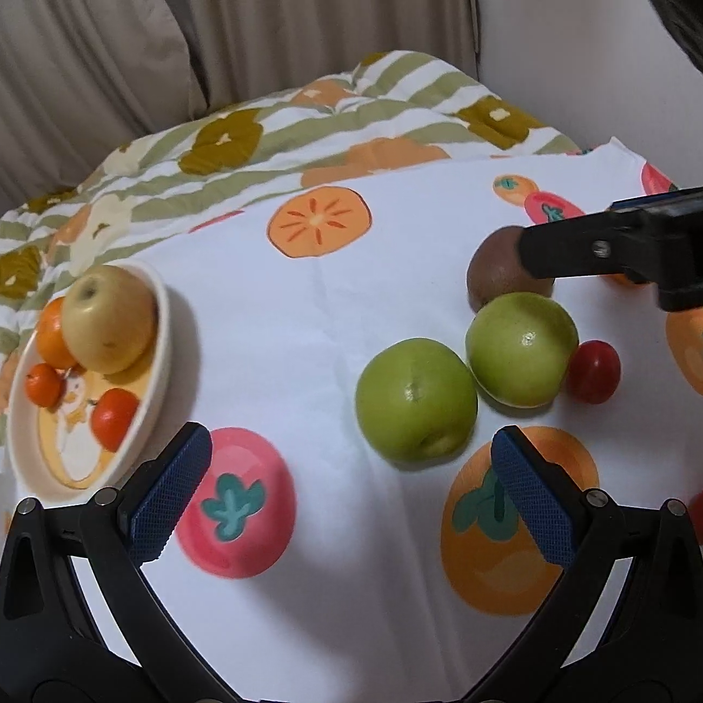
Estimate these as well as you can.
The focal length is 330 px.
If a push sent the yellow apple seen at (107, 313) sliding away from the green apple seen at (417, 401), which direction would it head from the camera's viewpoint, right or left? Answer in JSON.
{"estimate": "left"}
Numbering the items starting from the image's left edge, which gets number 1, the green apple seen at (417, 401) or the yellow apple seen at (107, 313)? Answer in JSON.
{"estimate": "the yellow apple"}
